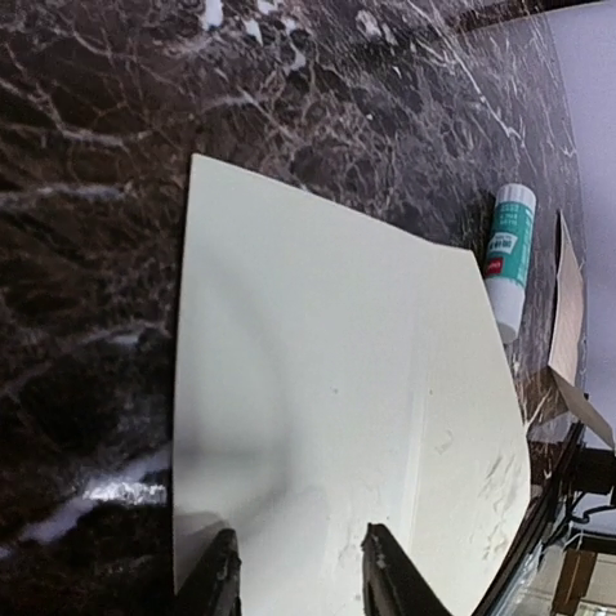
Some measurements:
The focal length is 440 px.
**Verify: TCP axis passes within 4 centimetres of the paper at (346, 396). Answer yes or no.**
yes

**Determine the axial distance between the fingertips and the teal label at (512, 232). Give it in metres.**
0.139 metres

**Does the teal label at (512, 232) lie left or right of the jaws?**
right

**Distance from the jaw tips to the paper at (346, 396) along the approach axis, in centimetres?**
4.3 centimetres

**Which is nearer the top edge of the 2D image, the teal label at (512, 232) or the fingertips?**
the teal label at (512, 232)

